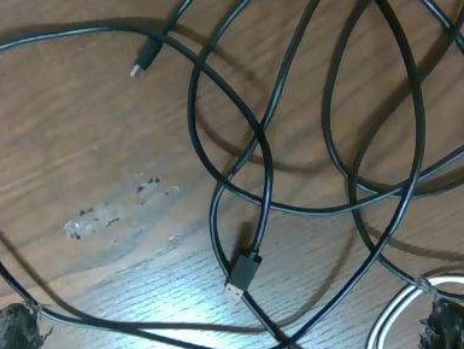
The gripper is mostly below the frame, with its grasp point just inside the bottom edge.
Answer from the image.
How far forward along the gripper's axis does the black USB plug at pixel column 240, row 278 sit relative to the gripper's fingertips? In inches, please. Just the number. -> 5.5
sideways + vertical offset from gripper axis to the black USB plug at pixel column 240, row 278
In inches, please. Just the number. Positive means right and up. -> (0.4, -3.1)
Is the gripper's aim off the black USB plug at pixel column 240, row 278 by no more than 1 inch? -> No
